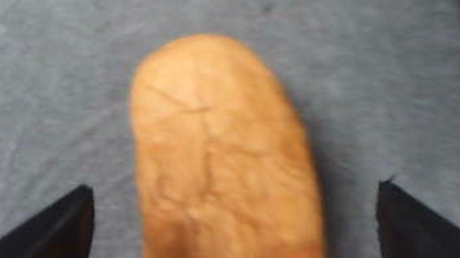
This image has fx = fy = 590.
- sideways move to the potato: 3mm left
